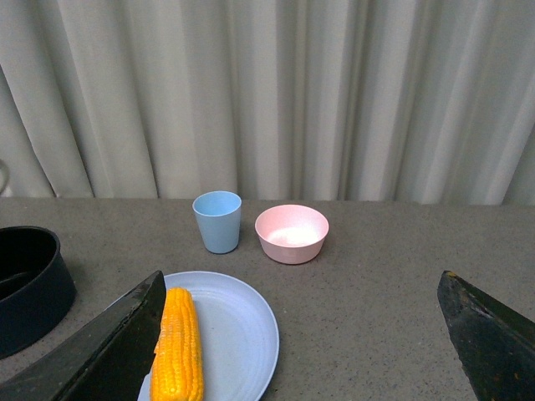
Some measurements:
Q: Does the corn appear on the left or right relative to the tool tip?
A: left
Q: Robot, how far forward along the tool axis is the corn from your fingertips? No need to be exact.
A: 123 mm
